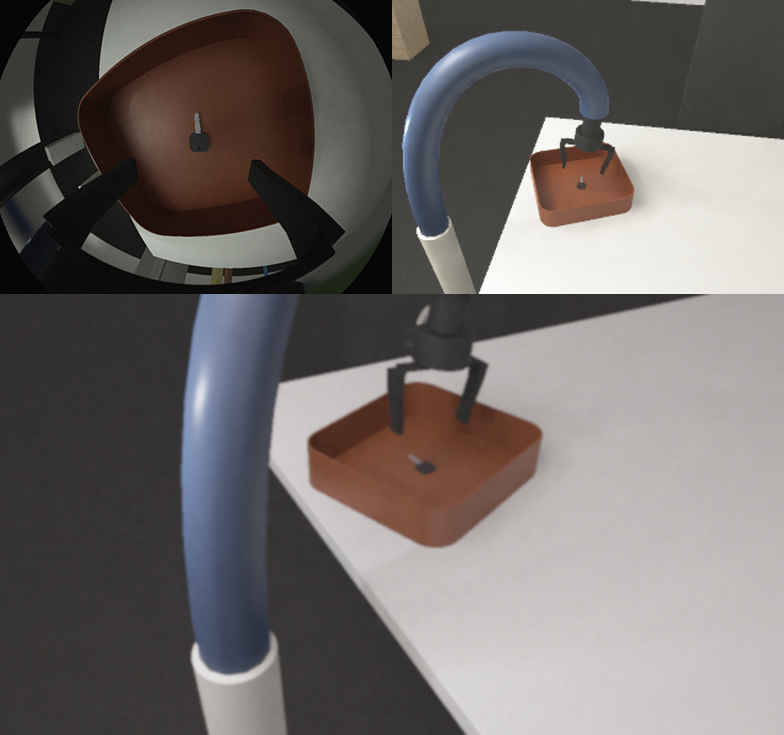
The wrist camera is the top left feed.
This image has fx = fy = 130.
Please tell me the depth of the bin located at (234, 111) as seen from the camera.
Answer:
0.160 m
Need the farther of pixel (245, 255) and the key located at (198, 137) from the camera.
Answer:
pixel (245, 255)
Tell me whether pixel (197, 171) is closer to the camera than pixel (282, 256).
Answer:
yes
